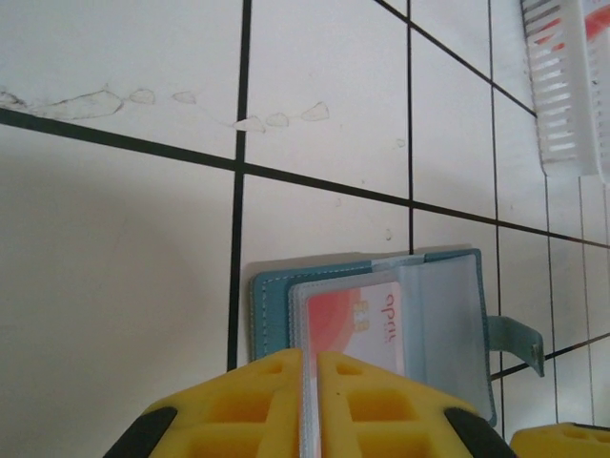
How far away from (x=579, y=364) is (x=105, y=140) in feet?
1.385

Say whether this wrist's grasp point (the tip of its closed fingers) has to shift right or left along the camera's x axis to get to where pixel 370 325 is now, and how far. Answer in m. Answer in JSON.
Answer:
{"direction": "right", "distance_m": 0.025}

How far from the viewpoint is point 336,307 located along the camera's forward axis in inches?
5.43

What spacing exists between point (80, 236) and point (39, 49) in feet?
0.158

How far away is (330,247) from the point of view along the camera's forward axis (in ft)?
0.506

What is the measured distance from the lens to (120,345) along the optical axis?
102mm

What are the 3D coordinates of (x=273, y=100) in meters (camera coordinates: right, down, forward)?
(-0.011, -0.049, 0.140)

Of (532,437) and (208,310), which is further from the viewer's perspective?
(532,437)

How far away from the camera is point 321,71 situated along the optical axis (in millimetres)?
158

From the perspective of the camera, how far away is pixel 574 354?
33.9 cm

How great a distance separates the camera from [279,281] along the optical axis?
12.9cm

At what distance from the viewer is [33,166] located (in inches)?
3.62

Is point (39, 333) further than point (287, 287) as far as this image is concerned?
No

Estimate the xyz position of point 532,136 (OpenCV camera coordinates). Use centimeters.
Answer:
(18.9, -7.8, 30.9)

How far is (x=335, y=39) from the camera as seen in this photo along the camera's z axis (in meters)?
0.164

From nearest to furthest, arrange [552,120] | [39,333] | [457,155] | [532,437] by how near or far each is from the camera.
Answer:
[39,333] → [532,437] → [457,155] → [552,120]

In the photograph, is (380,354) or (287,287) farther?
(380,354)

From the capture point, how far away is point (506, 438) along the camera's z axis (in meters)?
0.244

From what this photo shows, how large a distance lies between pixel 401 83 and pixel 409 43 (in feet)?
0.086

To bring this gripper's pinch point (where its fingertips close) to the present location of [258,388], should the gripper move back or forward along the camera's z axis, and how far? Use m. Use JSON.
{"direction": "back", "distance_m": 0.023}

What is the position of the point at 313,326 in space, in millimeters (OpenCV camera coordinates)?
(3, 33, 130)

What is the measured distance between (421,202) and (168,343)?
0.470 ft

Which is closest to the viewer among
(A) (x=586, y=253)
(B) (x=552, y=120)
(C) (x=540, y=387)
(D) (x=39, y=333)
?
(D) (x=39, y=333)

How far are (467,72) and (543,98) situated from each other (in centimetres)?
11.5

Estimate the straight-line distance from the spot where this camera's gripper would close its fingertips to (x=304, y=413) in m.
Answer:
0.043

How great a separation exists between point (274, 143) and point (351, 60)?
0.063m

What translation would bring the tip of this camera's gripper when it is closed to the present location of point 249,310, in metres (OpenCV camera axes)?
(-0.020, -0.007, 0.035)
